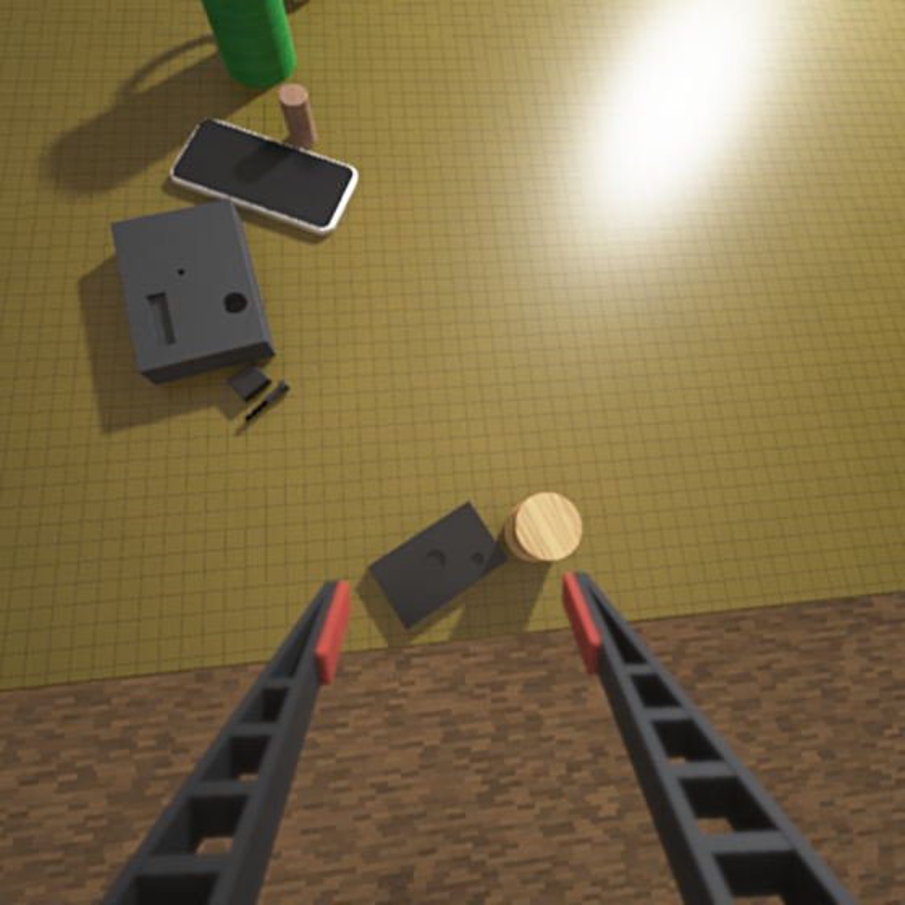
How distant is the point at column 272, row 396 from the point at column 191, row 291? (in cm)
11
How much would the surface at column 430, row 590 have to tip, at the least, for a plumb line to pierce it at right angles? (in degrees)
0
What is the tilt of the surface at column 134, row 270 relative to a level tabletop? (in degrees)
0
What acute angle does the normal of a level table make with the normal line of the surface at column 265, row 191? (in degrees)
0
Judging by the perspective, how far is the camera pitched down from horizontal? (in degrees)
76
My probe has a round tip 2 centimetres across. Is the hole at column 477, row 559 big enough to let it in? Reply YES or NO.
NO
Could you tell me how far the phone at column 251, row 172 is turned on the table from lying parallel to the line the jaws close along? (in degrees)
21
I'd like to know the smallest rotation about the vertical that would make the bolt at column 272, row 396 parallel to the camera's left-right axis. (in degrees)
48
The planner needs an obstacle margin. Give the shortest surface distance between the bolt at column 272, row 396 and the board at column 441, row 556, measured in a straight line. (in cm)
15
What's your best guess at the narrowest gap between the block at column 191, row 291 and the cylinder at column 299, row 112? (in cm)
9
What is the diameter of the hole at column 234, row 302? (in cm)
2
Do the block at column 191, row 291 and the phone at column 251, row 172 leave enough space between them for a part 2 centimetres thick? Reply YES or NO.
NO
